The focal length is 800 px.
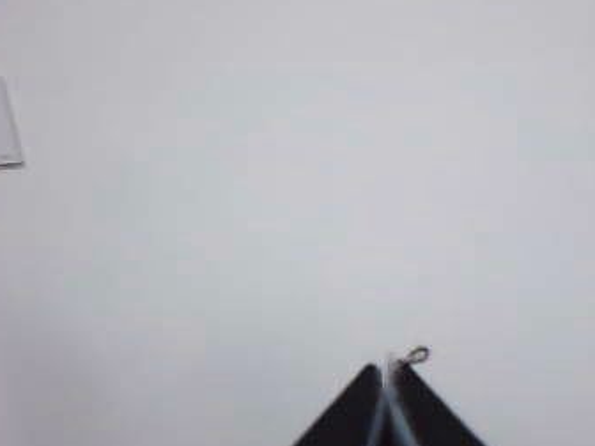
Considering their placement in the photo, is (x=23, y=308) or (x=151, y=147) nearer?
(x=151, y=147)

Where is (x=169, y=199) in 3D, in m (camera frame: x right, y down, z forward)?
(-0.130, -0.024, 0.835)

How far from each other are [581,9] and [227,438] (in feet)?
1.88

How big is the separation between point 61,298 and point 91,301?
0.112 feet

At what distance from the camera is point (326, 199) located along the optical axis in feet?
2.59

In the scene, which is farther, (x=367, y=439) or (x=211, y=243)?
(x=211, y=243)

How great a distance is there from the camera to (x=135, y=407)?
2.975ft

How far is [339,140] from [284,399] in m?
0.29

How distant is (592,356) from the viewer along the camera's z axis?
2.481 ft

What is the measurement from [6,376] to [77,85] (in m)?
0.34

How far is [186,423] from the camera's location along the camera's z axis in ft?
2.94

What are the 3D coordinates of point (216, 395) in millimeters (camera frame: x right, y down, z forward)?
(-86, 187, 876)

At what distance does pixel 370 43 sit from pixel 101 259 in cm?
36.6

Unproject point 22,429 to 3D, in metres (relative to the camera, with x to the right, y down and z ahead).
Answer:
(-0.310, 0.235, 0.952)

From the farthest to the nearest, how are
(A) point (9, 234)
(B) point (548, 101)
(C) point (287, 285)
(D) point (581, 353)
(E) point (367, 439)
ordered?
(A) point (9, 234) → (C) point (287, 285) → (D) point (581, 353) → (B) point (548, 101) → (E) point (367, 439)

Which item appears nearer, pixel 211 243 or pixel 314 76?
pixel 314 76

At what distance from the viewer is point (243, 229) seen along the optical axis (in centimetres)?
82.1

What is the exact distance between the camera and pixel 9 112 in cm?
85.7

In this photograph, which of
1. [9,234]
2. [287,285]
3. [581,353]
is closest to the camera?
[581,353]

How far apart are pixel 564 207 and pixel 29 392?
62.0 centimetres

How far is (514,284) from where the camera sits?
760 mm

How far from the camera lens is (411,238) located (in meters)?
0.78

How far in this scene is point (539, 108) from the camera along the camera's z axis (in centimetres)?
71.4
